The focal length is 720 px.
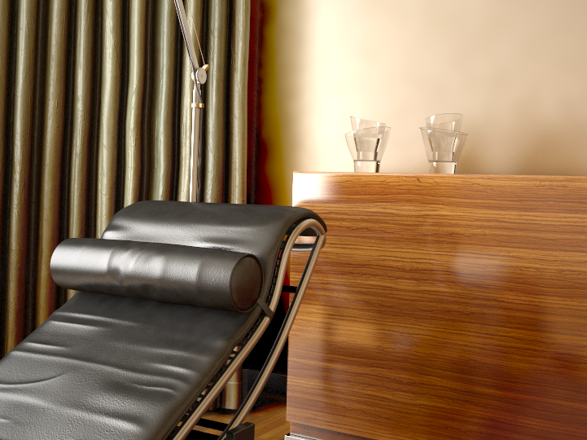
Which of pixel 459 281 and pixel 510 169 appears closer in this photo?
pixel 459 281

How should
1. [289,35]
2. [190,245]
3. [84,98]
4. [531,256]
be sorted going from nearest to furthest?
[190,245] < [531,256] < [84,98] < [289,35]

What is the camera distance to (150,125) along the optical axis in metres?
2.72

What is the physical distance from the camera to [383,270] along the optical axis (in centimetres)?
220

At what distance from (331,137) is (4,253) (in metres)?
1.26

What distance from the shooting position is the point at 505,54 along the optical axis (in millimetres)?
2413

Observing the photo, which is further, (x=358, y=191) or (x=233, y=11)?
(x=233, y=11)

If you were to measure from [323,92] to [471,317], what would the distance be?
114cm

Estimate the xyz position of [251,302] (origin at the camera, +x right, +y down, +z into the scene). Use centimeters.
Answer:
(-9, 18, 162)

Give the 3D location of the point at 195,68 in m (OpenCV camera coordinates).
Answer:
(-0.30, -0.47, 2.21)

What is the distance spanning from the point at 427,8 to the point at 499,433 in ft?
4.81

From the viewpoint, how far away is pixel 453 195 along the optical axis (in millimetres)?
2078

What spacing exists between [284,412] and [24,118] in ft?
4.67

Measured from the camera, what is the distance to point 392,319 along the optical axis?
219cm

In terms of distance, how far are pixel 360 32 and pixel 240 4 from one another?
470mm

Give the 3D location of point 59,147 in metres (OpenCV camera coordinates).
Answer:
(-0.84, -0.27, 2.63)

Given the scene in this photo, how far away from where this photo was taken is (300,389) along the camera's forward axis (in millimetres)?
2370

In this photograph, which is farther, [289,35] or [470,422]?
[289,35]

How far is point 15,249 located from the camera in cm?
259

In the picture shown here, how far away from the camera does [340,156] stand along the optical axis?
9.07ft

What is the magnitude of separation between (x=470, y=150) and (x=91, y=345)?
56.8 inches

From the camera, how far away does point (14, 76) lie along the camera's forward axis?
2.62m

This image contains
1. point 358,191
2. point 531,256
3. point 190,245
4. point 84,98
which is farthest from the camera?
point 84,98
